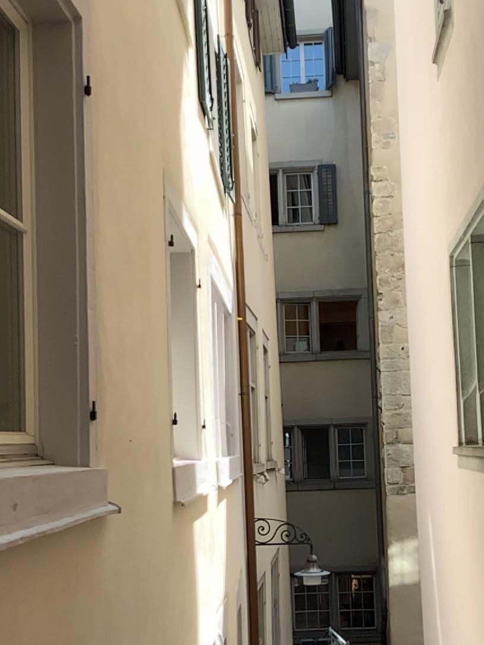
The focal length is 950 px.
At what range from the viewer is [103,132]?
11.8 feet

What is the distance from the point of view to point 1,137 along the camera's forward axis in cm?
299

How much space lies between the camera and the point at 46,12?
3.20m

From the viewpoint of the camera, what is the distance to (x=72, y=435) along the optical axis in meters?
3.20

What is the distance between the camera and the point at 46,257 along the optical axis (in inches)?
126

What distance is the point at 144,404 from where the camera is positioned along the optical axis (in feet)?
12.3

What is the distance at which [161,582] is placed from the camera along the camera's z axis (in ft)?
13.0
